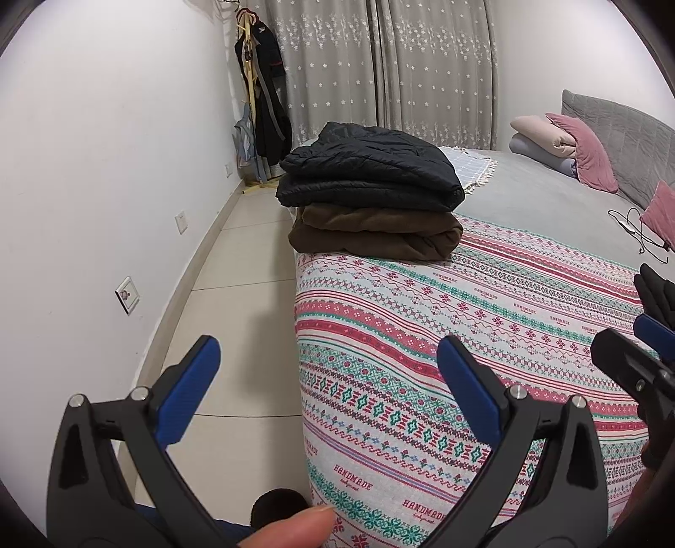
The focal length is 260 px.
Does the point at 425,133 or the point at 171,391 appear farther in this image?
the point at 425,133

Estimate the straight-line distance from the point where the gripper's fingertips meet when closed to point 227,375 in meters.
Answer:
0.70

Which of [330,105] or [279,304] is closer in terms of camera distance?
[279,304]

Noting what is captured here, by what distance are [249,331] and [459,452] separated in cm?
77.8

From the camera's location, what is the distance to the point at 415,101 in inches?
71.47

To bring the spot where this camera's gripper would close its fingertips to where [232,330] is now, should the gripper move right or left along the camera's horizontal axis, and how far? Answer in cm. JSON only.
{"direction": "left", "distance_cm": 33.8}

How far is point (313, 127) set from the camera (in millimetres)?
1924

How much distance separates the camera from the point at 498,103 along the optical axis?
167.3cm

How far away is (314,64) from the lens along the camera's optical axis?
1642 millimetres

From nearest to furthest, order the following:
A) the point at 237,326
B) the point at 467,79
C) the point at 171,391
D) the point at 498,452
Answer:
1. the point at 498,452
2. the point at 171,391
3. the point at 237,326
4. the point at 467,79

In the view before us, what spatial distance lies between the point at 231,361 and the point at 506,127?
2826 millimetres

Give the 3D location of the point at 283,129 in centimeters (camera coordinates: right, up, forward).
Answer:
(-38.0, 115.5, 188.1)

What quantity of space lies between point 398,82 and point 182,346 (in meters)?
2.38

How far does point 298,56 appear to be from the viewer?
1594mm

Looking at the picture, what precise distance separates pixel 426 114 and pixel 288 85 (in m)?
1.20

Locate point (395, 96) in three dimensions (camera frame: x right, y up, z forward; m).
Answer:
(0.561, 1.497, 1.814)

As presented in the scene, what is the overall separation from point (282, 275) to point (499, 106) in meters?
2.47

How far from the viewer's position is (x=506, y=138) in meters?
1.86

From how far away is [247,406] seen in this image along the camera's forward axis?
607mm

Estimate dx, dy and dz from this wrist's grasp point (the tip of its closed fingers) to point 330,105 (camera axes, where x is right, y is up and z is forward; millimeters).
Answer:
(4, 1429, 1739)

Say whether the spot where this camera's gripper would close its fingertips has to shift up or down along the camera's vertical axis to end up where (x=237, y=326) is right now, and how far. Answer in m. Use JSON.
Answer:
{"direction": "down", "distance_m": 0.161}

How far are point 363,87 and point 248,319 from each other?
2033 millimetres

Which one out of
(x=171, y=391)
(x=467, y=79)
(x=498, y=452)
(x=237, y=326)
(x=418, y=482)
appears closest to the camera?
(x=498, y=452)

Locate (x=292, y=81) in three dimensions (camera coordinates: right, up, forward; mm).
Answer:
(-301, 1546, 1702)

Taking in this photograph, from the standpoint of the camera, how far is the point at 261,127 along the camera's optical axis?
1.75 m

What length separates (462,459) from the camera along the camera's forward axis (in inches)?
6.01
